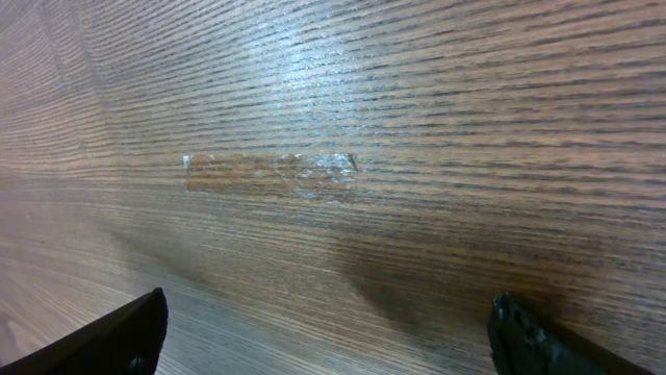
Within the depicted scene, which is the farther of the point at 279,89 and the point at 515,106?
the point at 279,89

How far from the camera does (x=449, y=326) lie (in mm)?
105

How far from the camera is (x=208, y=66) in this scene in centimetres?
13.1

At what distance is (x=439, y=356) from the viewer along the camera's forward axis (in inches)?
4.32

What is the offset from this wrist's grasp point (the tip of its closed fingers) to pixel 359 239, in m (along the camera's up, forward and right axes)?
(0.017, 0.020, 0.010)

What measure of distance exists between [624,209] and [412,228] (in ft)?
0.165

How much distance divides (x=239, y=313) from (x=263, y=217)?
2.29 inches

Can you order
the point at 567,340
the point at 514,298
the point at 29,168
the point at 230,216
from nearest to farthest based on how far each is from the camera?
1. the point at 567,340
2. the point at 514,298
3. the point at 230,216
4. the point at 29,168

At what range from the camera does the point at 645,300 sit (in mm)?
77

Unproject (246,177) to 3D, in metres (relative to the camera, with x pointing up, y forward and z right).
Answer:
(0.004, 0.136, -0.034)

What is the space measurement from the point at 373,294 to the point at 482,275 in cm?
3.8

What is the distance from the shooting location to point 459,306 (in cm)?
10.1

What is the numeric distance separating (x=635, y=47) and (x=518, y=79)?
2.1 centimetres

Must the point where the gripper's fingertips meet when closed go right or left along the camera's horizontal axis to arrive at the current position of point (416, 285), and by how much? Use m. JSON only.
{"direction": "right", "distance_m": 0.028}

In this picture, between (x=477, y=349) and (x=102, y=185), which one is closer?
(x=477, y=349)

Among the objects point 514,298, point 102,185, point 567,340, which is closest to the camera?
point 567,340

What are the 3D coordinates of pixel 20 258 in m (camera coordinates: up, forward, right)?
(-0.076, 0.352, -0.325)

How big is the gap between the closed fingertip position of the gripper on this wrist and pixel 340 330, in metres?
0.041

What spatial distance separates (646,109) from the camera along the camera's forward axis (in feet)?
0.225

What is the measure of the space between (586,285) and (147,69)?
0.181 metres

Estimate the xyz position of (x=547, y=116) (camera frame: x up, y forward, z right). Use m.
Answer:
(0.016, 0.078, 0.050)

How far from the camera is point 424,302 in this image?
0.353 ft

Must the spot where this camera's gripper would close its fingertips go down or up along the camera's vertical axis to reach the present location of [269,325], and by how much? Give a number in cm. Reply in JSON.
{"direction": "down", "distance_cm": 2.9}

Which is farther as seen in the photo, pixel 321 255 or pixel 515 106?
pixel 321 255

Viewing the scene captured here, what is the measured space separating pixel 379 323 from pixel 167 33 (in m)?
0.142

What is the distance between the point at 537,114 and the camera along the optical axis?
0.258 feet

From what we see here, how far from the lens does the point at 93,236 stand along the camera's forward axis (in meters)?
0.235
